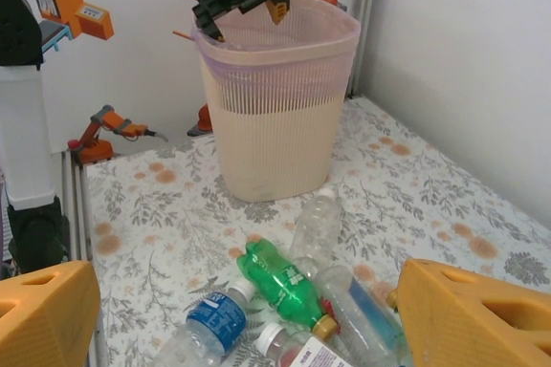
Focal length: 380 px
Q1. Which lateral direction in the image, right or left, should the white cap located at column 271, row 330 be shifted to align with the gripper?
A1. Left.

Q2. with the gripper stationary, does the lime-labelled bottle located at column 281, row 284 need to move left to line up with it? (yes/no)
A2. Yes.

Q3. Quick one: down or up in the image to get the gripper clear of the white cap located at column 271, row 330?
A3. Up.

